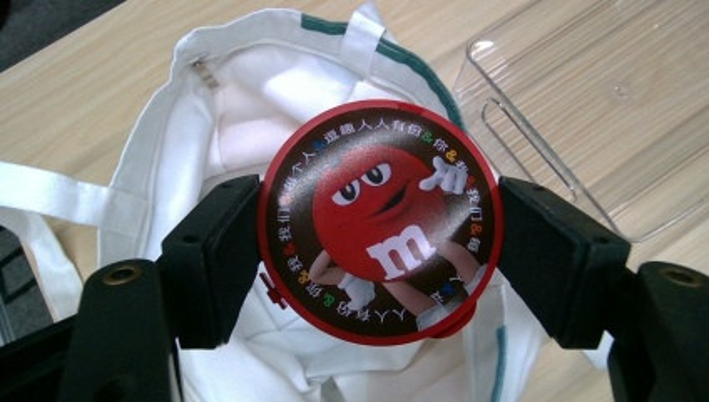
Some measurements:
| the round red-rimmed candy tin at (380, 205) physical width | 58 mm. |
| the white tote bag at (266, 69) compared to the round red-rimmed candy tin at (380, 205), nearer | The round red-rimmed candy tin. |
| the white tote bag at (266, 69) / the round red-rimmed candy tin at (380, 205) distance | 230 mm. |
